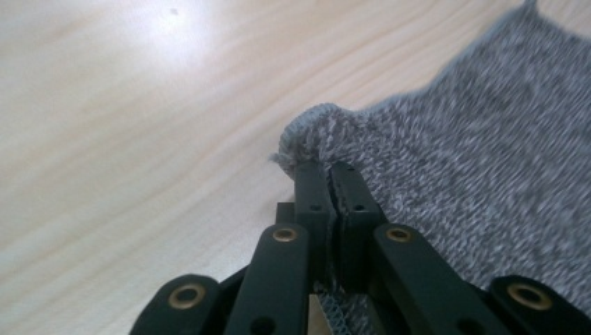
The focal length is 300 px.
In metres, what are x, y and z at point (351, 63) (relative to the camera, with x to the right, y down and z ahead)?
(0.036, -0.067, 0.193)

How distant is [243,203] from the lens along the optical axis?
0.141 meters

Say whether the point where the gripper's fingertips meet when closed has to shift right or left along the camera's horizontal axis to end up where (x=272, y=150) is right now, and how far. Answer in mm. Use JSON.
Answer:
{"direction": "left", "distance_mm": 22}

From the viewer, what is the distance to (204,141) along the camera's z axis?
154 mm

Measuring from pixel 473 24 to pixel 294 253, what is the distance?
0.247 m

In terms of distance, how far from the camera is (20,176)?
0.444 feet

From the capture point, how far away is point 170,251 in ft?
0.418

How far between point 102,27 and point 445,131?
0.217 m

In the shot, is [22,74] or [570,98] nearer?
[22,74]

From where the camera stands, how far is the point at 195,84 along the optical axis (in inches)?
6.73

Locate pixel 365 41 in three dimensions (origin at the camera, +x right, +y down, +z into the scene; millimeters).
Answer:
(48, -86, 205)

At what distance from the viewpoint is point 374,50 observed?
0.201m

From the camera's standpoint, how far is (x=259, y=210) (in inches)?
5.52

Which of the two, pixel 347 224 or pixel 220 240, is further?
pixel 220 240

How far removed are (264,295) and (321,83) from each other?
0.149m

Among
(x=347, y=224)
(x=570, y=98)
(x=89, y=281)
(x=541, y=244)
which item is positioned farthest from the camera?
(x=570, y=98)

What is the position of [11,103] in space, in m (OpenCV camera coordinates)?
(-0.144, -0.032, 0.152)

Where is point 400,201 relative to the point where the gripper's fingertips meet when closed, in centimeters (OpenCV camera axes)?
(4.2, 0.9, 3.4)

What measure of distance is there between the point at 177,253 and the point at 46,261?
0.166ft

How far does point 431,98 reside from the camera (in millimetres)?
186

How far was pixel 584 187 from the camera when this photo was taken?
16.7 centimetres

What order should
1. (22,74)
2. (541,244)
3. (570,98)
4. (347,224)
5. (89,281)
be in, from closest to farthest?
(347,224) < (89,281) < (541,244) < (22,74) < (570,98)

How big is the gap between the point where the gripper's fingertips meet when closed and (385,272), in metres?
0.053

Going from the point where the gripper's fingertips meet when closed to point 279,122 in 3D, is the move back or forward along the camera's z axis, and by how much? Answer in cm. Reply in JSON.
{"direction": "forward", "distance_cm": 5.1}

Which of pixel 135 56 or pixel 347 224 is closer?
pixel 347 224

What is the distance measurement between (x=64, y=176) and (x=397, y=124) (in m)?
0.170

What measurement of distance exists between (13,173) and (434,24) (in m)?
0.269
